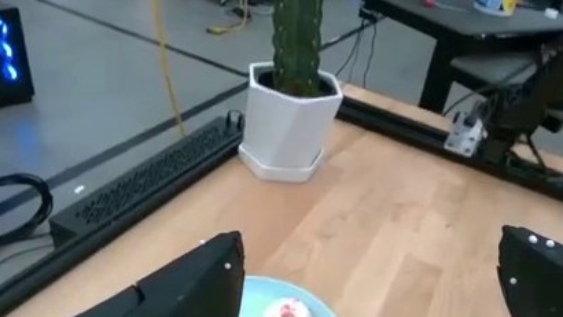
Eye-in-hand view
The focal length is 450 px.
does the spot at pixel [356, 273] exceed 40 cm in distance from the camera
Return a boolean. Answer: true
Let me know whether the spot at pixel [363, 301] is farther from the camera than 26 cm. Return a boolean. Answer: true
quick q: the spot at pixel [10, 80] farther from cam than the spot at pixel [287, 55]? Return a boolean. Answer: true
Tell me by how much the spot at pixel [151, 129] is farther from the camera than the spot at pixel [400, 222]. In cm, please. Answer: ~170.4 cm
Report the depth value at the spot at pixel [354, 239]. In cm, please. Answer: ~57.1 cm
